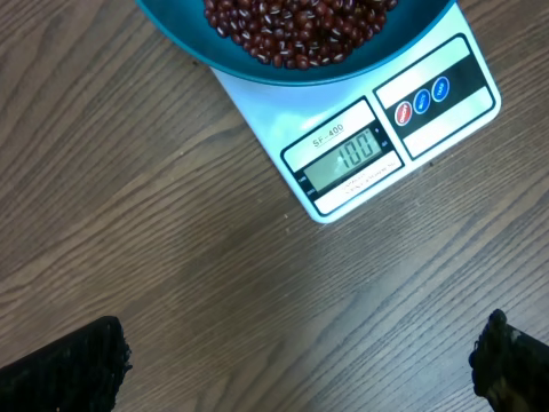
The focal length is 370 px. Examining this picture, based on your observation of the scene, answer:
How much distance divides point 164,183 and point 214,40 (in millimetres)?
115

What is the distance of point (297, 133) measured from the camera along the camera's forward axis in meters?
0.246

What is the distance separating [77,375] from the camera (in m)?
0.081

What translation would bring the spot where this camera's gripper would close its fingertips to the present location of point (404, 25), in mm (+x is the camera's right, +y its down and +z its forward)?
(59, -127, 91)

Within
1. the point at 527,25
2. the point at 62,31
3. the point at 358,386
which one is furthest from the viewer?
the point at 358,386

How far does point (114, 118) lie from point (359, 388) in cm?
28.1

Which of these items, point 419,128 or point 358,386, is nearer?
point 419,128

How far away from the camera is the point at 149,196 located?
0.929 ft

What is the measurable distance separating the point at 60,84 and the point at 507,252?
352mm

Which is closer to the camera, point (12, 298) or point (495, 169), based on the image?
point (495, 169)

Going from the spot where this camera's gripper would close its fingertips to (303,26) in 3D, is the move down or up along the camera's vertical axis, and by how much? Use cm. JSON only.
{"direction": "up", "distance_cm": 13.2}

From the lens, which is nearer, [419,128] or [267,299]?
[419,128]

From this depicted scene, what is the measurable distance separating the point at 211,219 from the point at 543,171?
0.251m

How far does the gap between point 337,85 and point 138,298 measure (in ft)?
0.712

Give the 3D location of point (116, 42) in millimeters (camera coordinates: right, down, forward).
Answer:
(-109, -113, 267)

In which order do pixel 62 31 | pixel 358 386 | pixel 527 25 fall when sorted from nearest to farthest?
pixel 527 25 → pixel 62 31 → pixel 358 386

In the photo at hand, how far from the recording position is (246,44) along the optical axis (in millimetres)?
213

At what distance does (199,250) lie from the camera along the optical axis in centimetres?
28.7

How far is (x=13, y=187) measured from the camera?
0.290 m

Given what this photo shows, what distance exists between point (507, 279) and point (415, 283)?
7.2 cm

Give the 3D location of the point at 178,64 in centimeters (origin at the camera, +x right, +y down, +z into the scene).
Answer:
(-6.6, -9.9, 26.6)

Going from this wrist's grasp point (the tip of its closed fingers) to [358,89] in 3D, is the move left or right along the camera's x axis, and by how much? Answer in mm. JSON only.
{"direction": "right", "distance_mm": 47}

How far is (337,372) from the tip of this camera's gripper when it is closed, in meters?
0.229

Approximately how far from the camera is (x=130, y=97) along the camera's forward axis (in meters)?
0.273

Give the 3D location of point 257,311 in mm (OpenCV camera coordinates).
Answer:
(-12, 83, 292)

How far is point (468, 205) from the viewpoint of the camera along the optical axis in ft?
0.874

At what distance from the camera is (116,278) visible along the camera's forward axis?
0.972 ft
